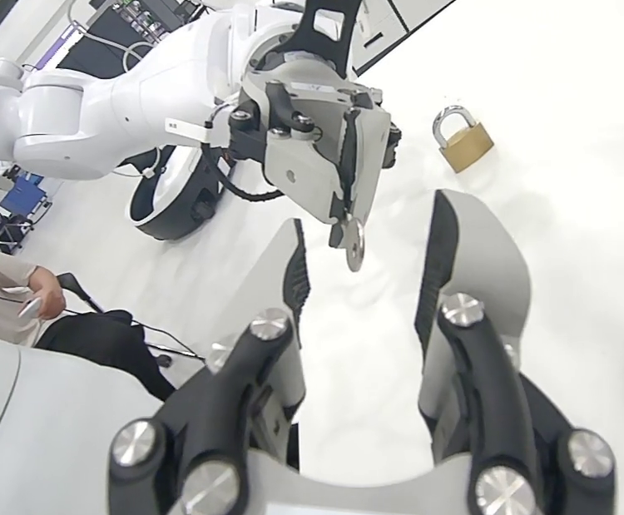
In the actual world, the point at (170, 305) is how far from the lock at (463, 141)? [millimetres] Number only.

1890

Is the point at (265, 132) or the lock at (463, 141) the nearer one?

point at (265, 132)

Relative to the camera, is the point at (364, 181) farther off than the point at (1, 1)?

No.

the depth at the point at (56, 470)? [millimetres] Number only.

373

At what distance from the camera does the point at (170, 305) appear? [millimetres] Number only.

2023

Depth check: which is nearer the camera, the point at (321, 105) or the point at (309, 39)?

point at (321, 105)

